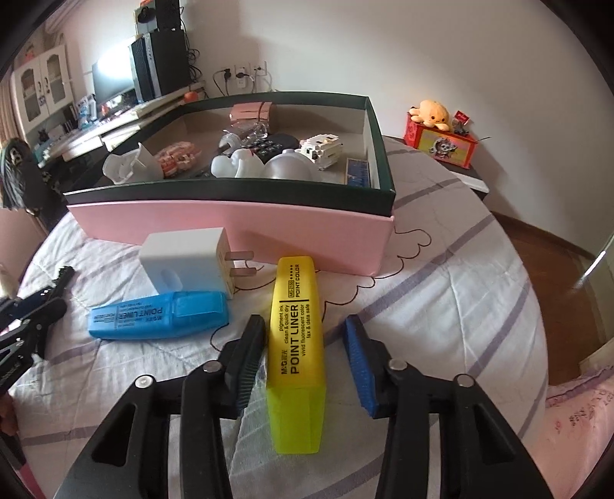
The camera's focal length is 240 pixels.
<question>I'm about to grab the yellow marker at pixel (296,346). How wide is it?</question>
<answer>0.023 m</answer>
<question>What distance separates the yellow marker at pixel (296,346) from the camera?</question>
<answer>0.096 m</answer>
